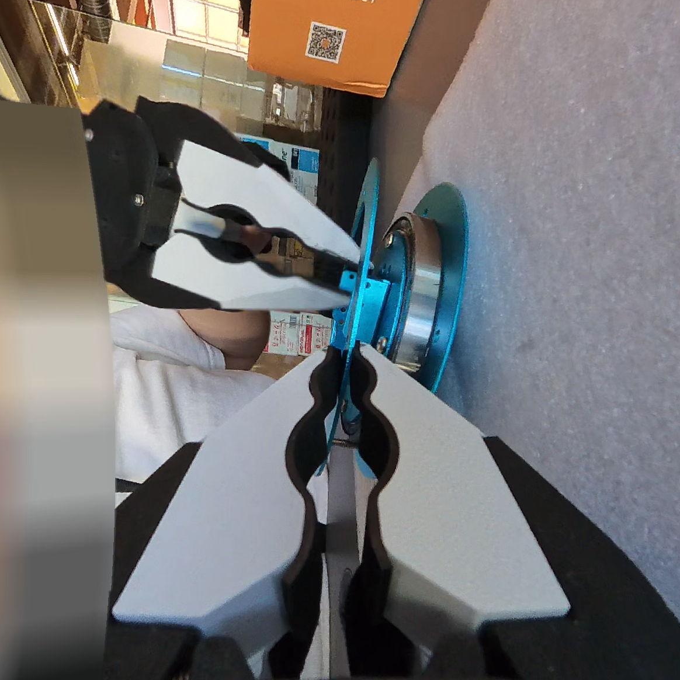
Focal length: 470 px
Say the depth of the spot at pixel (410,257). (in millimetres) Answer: 157
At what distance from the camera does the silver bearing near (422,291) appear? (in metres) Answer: 0.146
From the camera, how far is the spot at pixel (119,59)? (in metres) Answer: 3.028
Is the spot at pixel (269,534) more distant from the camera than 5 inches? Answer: No
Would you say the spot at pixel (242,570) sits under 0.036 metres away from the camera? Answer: No
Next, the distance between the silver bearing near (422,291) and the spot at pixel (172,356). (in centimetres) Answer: 39.2
